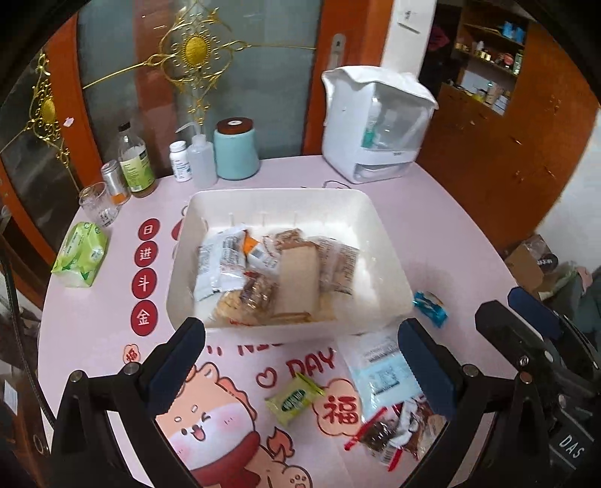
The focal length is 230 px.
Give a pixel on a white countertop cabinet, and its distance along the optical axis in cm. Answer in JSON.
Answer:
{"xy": [376, 128], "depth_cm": 46.9}

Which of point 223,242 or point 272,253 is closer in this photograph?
point 223,242

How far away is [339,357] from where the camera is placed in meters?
0.303

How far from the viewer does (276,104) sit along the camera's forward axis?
20.35 inches

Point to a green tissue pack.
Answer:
(81, 253)

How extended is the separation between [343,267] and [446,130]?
204.1cm

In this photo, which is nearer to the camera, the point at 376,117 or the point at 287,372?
the point at 287,372

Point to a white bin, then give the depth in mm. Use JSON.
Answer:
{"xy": [286, 193], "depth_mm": 385}

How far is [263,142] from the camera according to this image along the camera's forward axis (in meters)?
0.598

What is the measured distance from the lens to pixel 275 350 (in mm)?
302

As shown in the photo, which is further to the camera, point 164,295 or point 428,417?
point 164,295

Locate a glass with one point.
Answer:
(98, 205)

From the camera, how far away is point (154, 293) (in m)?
0.327

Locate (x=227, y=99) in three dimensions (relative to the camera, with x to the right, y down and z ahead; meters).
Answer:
(-0.177, -0.384, 0.458)

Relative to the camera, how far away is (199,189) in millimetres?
496

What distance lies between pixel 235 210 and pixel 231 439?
36.4 centimetres

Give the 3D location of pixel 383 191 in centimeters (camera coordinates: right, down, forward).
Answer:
(22.2, -16.6, 56.3)

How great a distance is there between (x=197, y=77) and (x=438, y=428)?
801 millimetres

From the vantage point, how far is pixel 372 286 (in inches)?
14.65

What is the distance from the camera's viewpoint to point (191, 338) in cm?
9.3

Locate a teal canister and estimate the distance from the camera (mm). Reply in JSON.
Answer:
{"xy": [237, 150], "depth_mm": 462}

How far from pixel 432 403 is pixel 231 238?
334 mm
